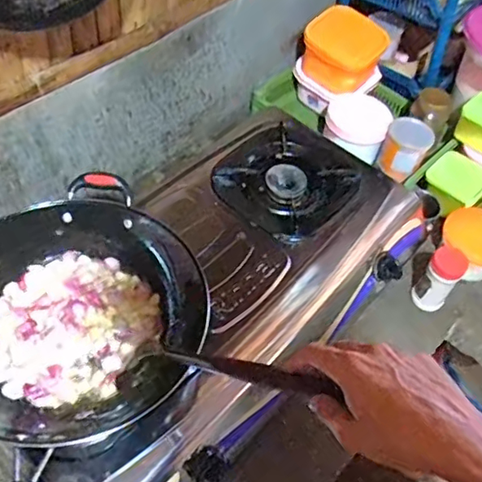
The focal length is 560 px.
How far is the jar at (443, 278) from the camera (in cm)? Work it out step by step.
Edge pixels: (458, 250), (418, 308)
Physical span ≈ 11.5 cm
Span in pixels = √((458 − 418)² + (308 − 250)²) = 70 px
Distance from the camera = focal length × physical span / span in pixels = 560 × 11.5 / 70 = 92.0 cm
